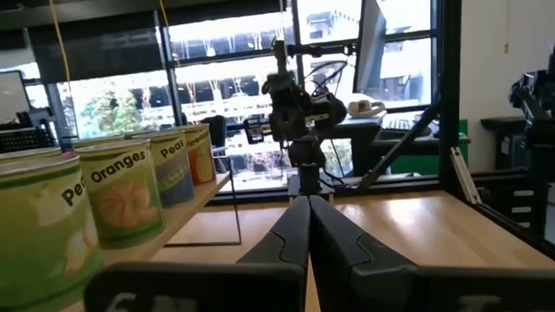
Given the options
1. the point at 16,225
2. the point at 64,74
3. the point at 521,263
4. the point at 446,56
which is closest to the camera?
the point at 16,225

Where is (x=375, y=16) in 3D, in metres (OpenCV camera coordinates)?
(0.454, -0.677, 1.320)

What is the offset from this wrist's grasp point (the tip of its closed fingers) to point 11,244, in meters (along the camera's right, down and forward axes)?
(-0.179, 0.035, 0.066)

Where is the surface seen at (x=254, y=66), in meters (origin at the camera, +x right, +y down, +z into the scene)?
(-0.306, -1.114, 3.370)

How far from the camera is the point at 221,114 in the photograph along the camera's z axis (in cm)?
341.7

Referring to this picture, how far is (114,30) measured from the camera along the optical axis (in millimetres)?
3339

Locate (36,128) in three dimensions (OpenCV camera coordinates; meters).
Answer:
(-1.707, -0.212, 1.948)

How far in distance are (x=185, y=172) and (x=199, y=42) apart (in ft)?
11.168

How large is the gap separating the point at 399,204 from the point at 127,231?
23.59 inches

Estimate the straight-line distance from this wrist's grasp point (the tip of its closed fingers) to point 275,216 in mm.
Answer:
595

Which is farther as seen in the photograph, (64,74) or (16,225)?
(64,74)

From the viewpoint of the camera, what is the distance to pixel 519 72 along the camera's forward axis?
299.5cm

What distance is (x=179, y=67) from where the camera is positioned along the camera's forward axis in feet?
11.231

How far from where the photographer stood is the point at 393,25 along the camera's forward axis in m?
3.275

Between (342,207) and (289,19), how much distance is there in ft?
10.226

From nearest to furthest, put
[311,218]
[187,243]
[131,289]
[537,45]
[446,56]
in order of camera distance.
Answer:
[131,289] → [311,218] → [187,243] → [446,56] → [537,45]

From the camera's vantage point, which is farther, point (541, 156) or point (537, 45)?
point (537, 45)

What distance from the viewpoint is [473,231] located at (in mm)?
516

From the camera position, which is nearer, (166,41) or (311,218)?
(311,218)

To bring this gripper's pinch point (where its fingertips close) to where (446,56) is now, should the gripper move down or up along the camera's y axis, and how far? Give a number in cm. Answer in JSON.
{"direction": "up", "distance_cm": 26.4}

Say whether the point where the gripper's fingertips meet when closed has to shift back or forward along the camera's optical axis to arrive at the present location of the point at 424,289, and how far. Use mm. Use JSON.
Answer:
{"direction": "back", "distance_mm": 74}

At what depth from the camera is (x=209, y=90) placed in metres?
3.436

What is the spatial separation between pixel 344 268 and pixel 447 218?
0.626m

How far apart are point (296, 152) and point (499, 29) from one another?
3.443 m

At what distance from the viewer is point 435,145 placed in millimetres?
1060

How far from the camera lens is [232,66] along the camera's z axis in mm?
3380

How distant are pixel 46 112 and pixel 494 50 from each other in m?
4.236
